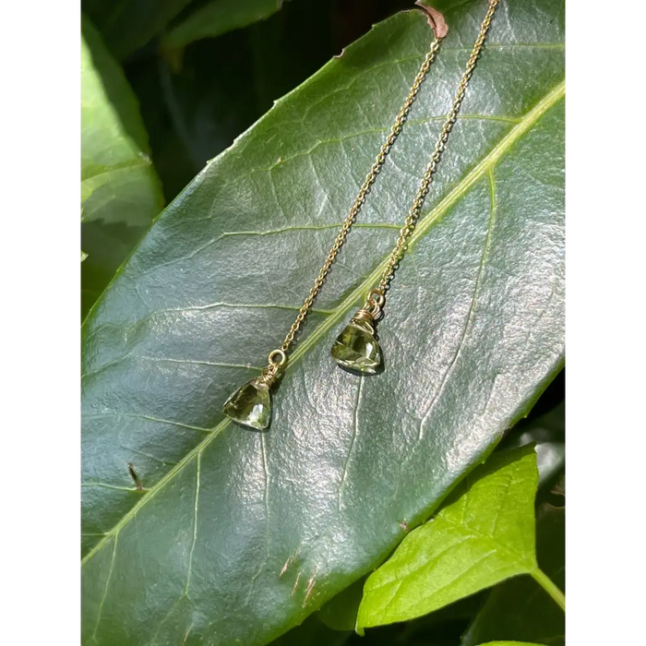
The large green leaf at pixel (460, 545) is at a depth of ten centimetres.
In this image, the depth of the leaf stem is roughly ten centimetres.
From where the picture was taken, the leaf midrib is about eleven centimetres away.
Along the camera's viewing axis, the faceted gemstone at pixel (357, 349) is eleven centimetres out.
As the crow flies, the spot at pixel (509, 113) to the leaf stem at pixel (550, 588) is six centimetres.
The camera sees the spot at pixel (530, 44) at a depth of eleven centimetres.
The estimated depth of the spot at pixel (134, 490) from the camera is eleven centimetres.
